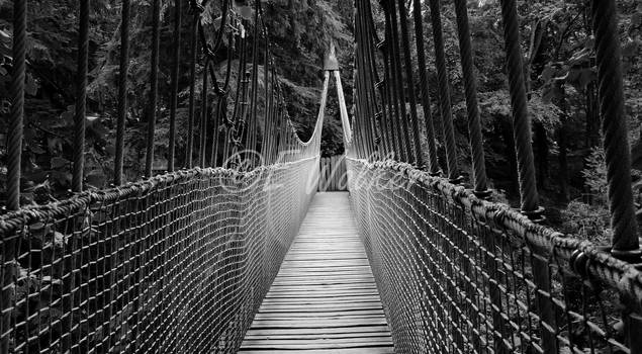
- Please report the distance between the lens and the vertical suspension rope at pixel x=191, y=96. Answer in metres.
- Its depth is about 4.45 metres.
